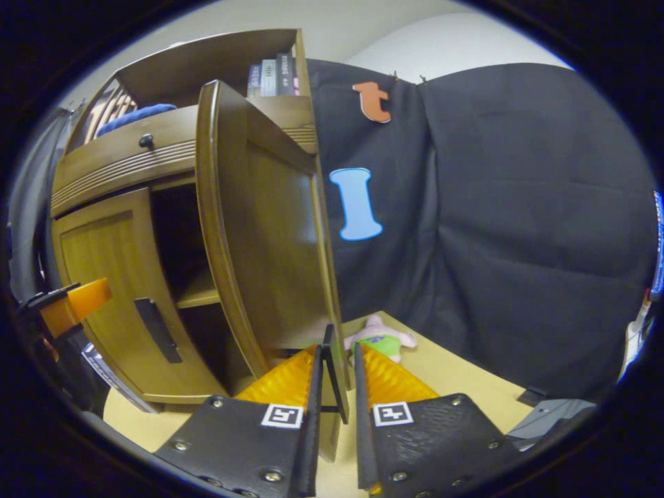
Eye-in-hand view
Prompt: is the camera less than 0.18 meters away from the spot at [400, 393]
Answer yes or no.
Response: yes

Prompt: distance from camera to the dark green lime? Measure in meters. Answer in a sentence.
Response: The camera can't see the dark green lime from here.

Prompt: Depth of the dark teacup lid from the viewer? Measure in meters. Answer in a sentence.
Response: I'd need a view that shows the dark teacup lid, and this one doesn't.

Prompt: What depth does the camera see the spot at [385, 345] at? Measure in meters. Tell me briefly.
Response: 0.550 meters or so.

